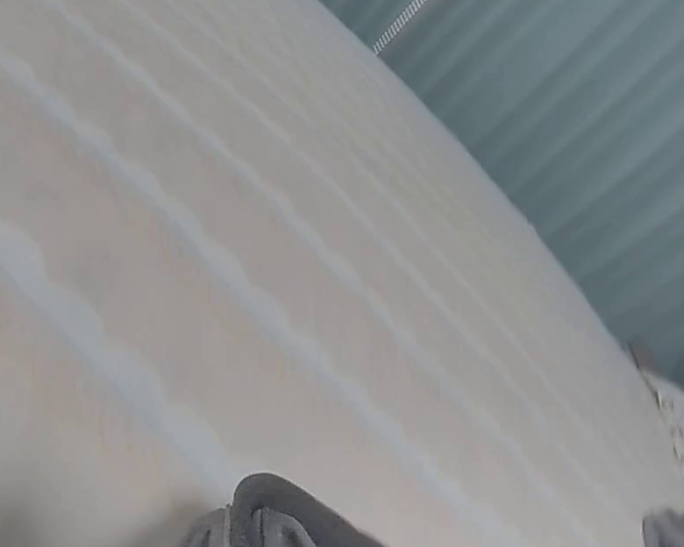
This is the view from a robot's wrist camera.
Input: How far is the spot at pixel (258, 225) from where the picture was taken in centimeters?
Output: Approximately 23.7 cm
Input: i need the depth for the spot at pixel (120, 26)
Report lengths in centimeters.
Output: Approximately 26.4 cm
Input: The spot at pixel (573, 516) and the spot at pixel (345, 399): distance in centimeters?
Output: Approximately 26.5 cm
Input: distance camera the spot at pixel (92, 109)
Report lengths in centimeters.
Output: Approximately 19.3 cm
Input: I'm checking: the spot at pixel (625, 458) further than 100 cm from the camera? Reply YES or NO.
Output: NO
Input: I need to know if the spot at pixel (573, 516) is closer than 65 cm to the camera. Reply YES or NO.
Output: YES
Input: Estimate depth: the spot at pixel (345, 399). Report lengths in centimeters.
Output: Approximately 20.7 cm
